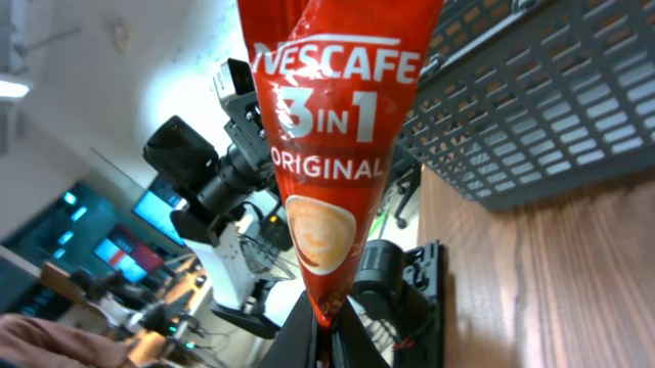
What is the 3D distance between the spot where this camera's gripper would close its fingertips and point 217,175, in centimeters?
31.7

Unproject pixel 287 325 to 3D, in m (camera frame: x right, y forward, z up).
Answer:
(-0.008, 0.071, -0.030)

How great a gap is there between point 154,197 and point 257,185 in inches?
57.91

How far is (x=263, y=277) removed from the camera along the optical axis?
0.612m

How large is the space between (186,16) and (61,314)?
2.734 metres

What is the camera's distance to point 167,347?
1.236 metres

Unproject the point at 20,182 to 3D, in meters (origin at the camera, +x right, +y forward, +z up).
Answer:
(-2.886, 3.127, 0.007)

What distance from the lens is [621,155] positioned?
401 millimetres

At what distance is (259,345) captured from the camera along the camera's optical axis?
237.9cm

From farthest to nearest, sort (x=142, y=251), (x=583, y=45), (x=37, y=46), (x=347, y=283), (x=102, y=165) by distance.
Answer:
(x=102, y=165) > (x=37, y=46) > (x=142, y=251) > (x=583, y=45) > (x=347, y=283)

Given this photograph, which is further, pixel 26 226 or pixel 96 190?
pixel 96 190

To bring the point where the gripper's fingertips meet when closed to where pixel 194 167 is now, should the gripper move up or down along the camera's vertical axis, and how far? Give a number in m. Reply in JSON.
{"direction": "up", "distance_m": 0.053}

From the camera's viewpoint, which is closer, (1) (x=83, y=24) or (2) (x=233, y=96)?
(2) (x=233, y=96)

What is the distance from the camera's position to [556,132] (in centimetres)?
40.3

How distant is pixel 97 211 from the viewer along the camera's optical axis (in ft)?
11.585

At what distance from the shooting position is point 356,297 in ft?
1.336

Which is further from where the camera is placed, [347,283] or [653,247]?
[653,247]

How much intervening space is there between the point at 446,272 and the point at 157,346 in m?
1.176

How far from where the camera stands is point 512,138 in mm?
428

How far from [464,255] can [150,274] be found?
79.66 inches

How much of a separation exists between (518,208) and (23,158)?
14.148ft

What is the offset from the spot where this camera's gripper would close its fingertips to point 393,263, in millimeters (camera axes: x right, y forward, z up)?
(88, 326, -67)

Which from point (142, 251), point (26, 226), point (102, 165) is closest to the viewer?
point (142, 251)

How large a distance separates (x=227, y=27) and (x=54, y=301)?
2.774 m

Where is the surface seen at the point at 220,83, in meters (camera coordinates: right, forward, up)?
(-0.109, 0.347, 0.105)

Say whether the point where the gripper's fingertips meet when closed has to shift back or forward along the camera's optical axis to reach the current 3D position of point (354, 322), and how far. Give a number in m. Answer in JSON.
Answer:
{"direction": "back", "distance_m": 0.023}

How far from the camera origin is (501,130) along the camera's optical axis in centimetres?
42.4
